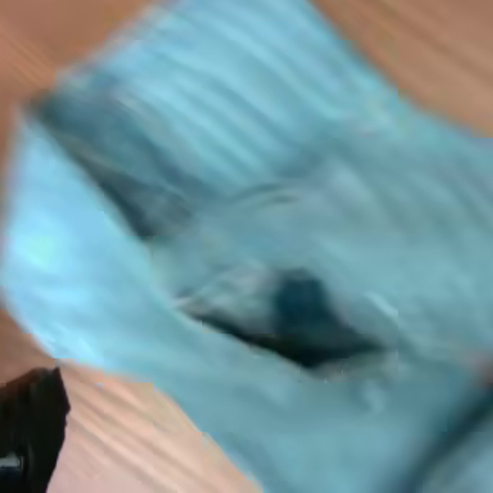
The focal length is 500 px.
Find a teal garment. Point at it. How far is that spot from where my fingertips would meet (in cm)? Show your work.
Where the fingertips would meet: at (294, 397), depth ≈ 9.5 cm
Teal garment: at (233, 169), depth ≈ 40.8 cm
Forward = object depth - fingertip depth = 40.8 - 9.5 = 31.3 cm
Right of the fingertips ≈ -5.1 cm
Down from the fingertips ≈ -7.2 cm
Distance = √(forward² + right² + down²) = √(31.3² + (-5.1)² + (-7.2)²) = 32.5 cm
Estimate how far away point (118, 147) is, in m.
0.421
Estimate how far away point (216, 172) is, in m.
0.410
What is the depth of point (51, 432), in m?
0.091
